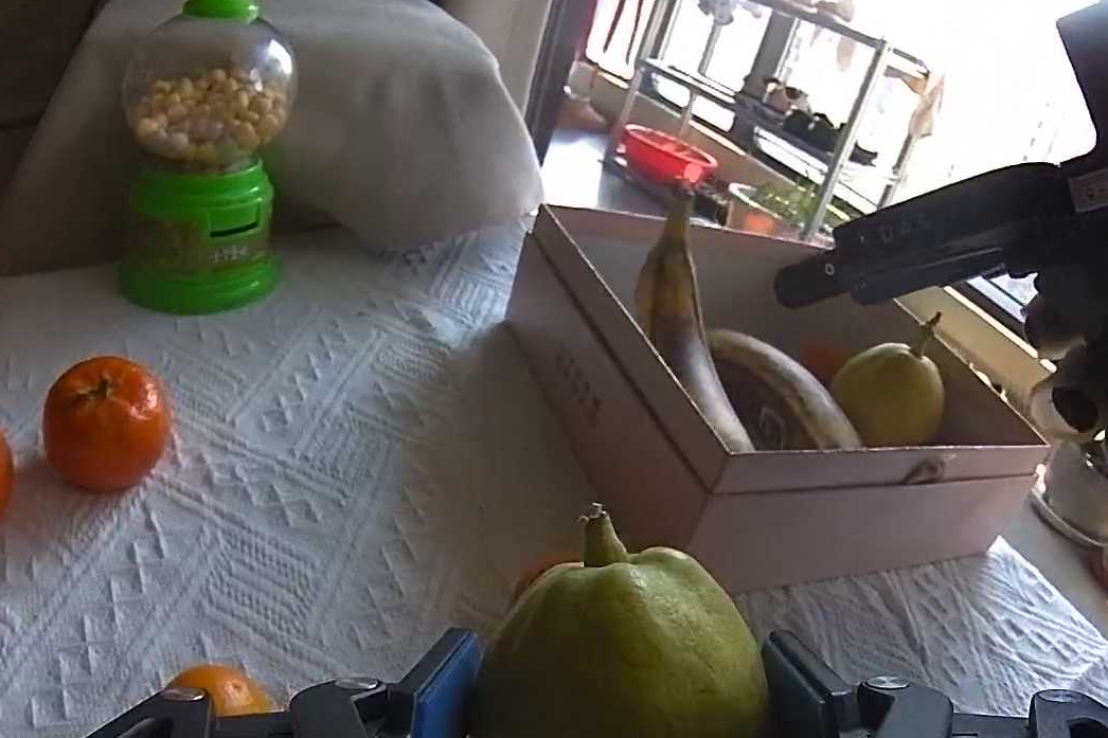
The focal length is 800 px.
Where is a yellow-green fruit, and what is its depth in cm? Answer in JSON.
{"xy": [622, 718], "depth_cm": 10.6}
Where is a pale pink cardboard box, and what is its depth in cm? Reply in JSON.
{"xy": [763, 517], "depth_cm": 26.7}
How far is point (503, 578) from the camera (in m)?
0.268
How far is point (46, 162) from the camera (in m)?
0.310
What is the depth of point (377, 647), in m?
0.230
